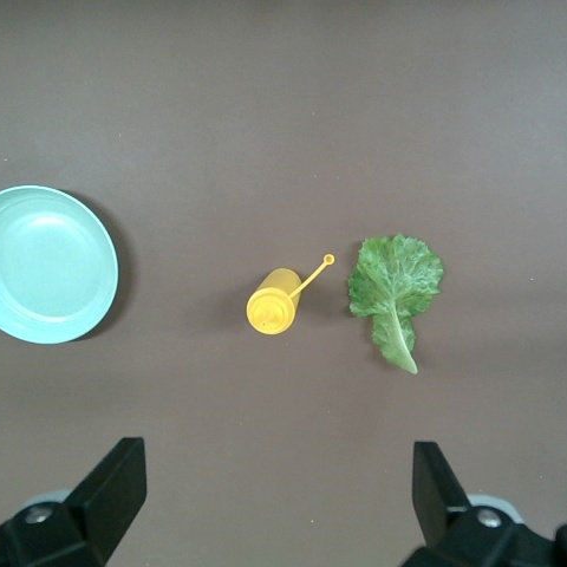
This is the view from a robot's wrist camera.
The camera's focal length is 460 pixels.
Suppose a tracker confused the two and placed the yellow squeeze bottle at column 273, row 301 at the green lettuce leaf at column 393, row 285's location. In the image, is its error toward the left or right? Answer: right
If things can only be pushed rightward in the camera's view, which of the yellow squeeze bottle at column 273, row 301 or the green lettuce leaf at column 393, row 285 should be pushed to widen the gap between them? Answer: the green lettuce leaf
